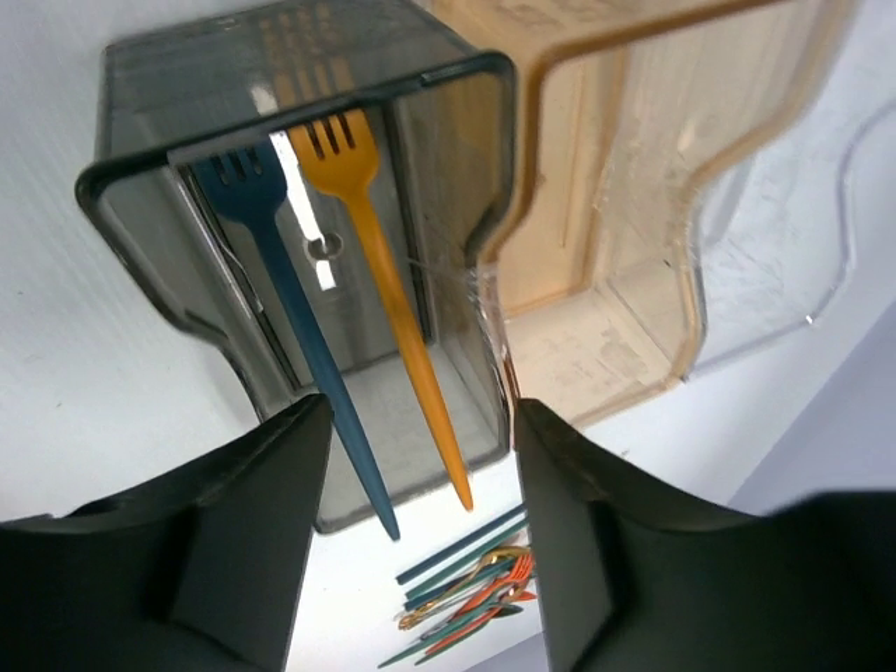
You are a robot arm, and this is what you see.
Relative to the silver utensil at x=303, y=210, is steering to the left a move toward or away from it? Toward
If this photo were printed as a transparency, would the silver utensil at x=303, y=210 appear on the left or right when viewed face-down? Right
